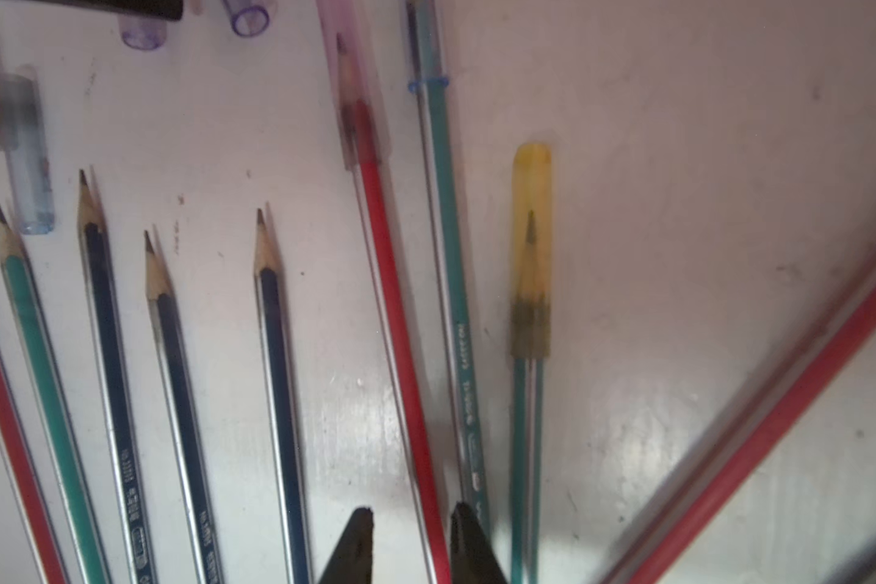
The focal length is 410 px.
**Question:** how much to nudge the hand left or right for the dark pencil near (163,312)
**Answer:** Left 83 millimetres

